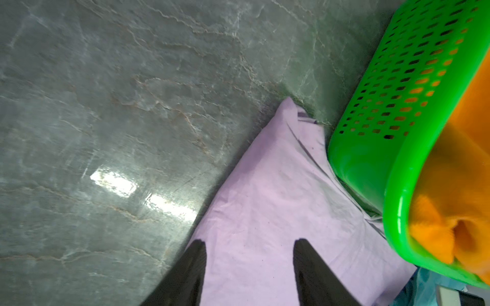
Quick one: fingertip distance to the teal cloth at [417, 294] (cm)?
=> 41.2 cm
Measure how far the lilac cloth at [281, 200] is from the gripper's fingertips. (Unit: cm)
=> 8.8 cm
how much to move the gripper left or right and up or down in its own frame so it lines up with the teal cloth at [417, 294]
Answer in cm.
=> right by 30.3 cm and down by 26.1 cm
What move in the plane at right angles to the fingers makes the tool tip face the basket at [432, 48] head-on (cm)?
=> right by 14.3 cm and up by 9.4 cm
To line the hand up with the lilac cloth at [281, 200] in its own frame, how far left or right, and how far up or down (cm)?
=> right by 3.7 cm and down by 3.3 cm
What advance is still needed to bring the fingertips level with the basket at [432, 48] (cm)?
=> 8.7 cm
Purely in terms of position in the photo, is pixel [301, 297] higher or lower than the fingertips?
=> lower
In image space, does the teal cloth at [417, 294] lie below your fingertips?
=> yes
